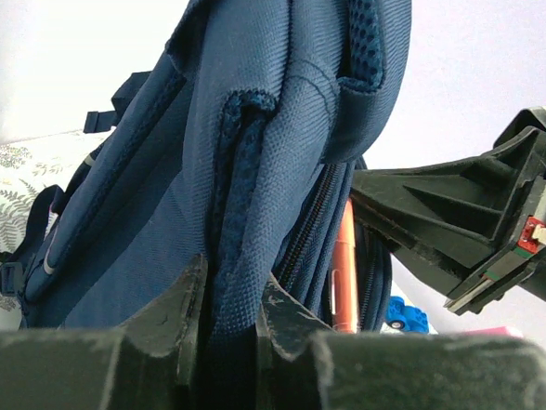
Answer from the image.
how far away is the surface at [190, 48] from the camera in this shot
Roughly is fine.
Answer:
Around 12 cm.
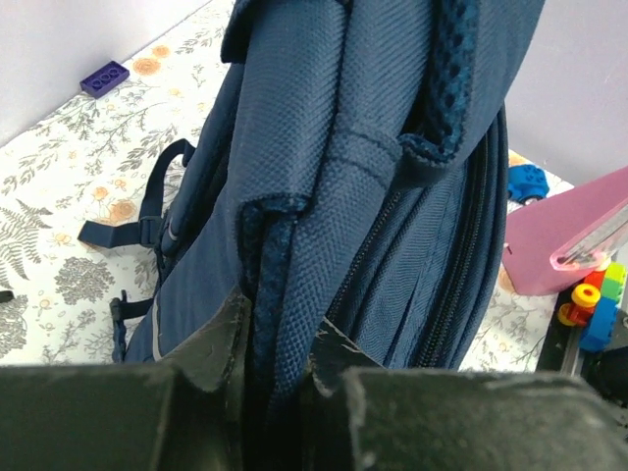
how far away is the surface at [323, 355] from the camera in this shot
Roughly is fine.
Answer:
Around 8 cm.
